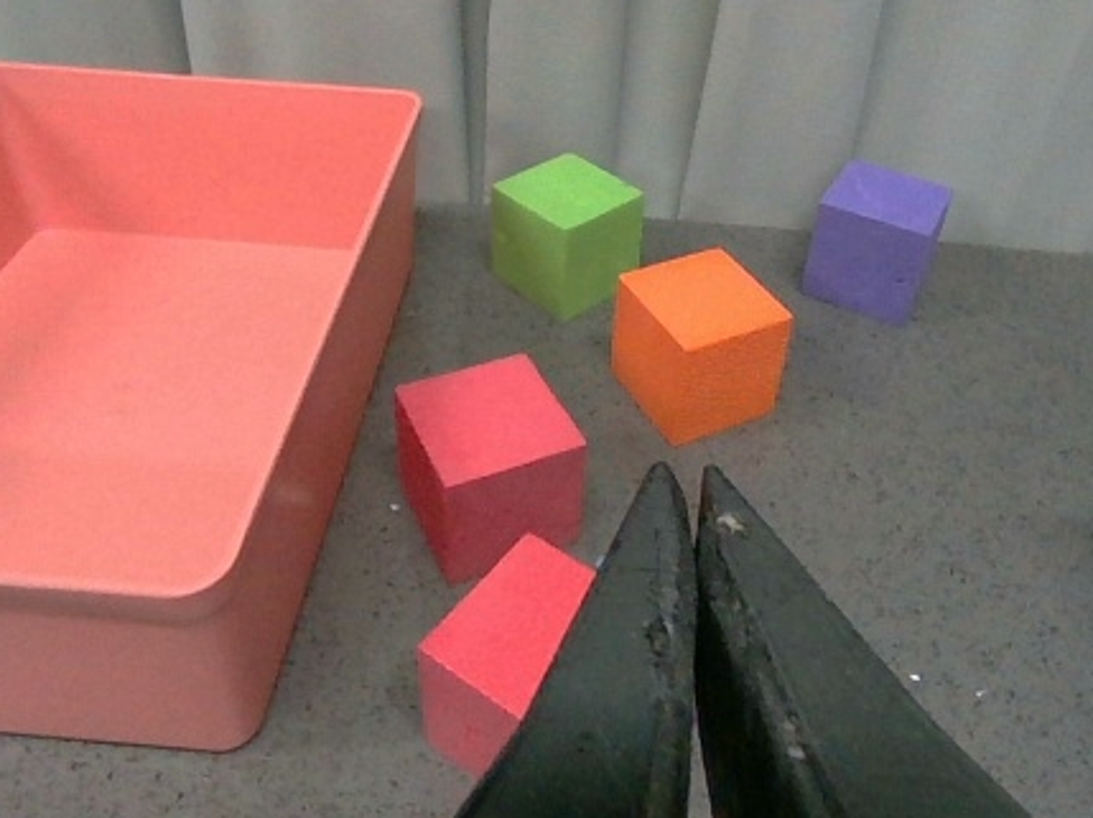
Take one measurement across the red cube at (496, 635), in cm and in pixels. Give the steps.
True size: about 7.8 cm
Endpoints: (436, 745), (548, 543)
Size in pixels = sqrt((548 - 436)^2 + (745 - 543)^2) = 231 px
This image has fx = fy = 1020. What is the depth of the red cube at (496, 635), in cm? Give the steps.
Distance = focal length * true size / size in pixels = 1020 * 7.8 / 231 = 34.4 cm
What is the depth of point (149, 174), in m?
0.576
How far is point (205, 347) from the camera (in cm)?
52.1
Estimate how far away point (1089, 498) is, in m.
0.471
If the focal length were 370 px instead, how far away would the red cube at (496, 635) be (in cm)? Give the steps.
Distance = focal length * true size / size in pixels = 370 * 7.8 / 231 = 12.5 cm
